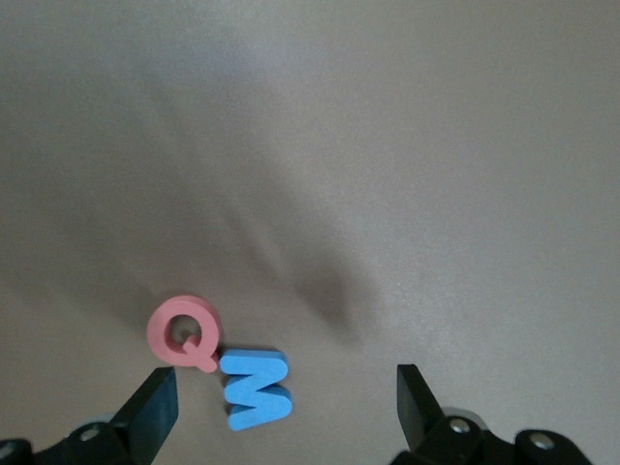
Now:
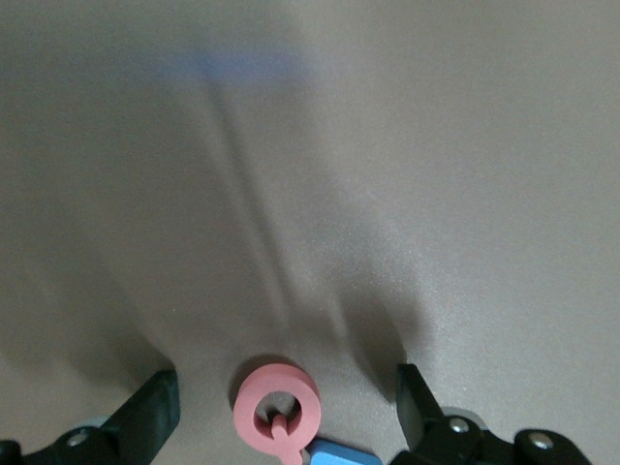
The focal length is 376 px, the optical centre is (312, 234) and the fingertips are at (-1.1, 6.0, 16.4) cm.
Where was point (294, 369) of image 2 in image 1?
[195, 298]
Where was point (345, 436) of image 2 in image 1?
[251, 341]
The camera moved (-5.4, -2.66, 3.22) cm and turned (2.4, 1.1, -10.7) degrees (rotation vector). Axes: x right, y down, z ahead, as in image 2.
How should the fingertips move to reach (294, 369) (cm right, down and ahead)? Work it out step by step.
Same point in image 1: (195, 298)
Lens distortion: small
Corrected for the turn = (195, 298) rotated by (-2.4, -1.1, 10.7) degrees = (175, 291)
Disparity in x = 175 − 294 = -119 px
Pixels from centre = 175 − 312 = -137 px
Depth = (focal length × move right − pixels from centre × move ahead) / disparity = (376 × (-5.4) − (-137) × 3.22) / (-119) = (-2030.4 − (-441.14)) / (-119) = -1589.26 / (-119) = 13.4 cm
Right of the camera = (x − centre x) × depth / focal length = (294 − 312) × 13.4 / 376 = -0.6 cm
Down from the camera = (y − centre y) × depth / focal length = (369 − 234) × 13.4 / 376 = 4.8 cm
Offset = (right, down, depth) − fingertips = (-0.6, 4.8, 13.4) − (-1.1, 6.0, 16.4) = (0.5, -1.2, -3.0) cm
If I closed now, would that point be between the fingertips? maybe
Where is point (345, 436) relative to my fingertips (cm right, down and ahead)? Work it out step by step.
Same point in image 1: (251, 341)
Lens distortion: small
Corrected for the turn = (251, 341) rotated by (-2.4, -1.1, 10.7) degrees = (222, 344)
Disparity in x = 222 − 345 = -123 px
Pixels from centre = 222 − 312 = -90 px
Depth = (focal length × move right − pixels from centre × move ahead) / disparity = (376 × (-5.4) − (-90) × 3.22) / (-123) = (-2030.4 − (-289.8)) / (-123) = -1740.6 / (-123) = 14.2 cm
Right of the camera = (x − centre x) × depth / focal length = (345 − 312) × 14.2 / 376 = 1.2 cm
Down from the camera = (y − centre y) × depth / focal length = (436 − 234) × 14.2 / 376 = 7.6 cm
Offset = (right, down, depth) − fingertips = (1.2, 7.6, 14.2) − (-1.1, 6.0, 16.4) = (2.3, 1.6, -2.2) cm
If I closed now, would that point be between the fingertips? maybe
